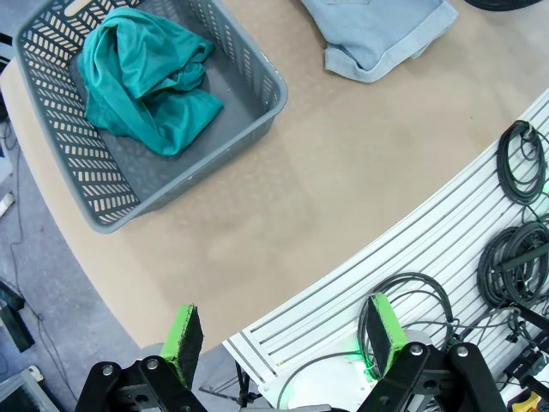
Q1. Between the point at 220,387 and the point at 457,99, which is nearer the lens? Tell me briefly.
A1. The point at 457,99 is nearer the lens.

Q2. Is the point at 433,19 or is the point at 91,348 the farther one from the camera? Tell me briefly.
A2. It's the point at 91,348.

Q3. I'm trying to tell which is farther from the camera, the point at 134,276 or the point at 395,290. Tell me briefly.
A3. The point at 395,290, by depth.

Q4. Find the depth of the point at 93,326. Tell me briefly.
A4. Close to 130.0 cm.

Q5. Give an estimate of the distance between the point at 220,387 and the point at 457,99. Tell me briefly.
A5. About 152.9 cm.

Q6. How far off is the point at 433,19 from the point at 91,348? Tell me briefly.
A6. I'd say 182.0 cm.

